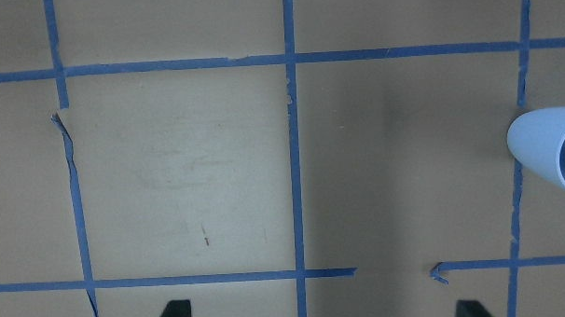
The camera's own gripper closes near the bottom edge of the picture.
<question>how far is the cup at (551, 149) in front of gripper along the direction its pointing
Answer in cm. Round it.</question>
<answer>21</answer>
<question>Relative to the gripper, is the cup at (551, 149) on the left?</question>
<answer>No.</answer>
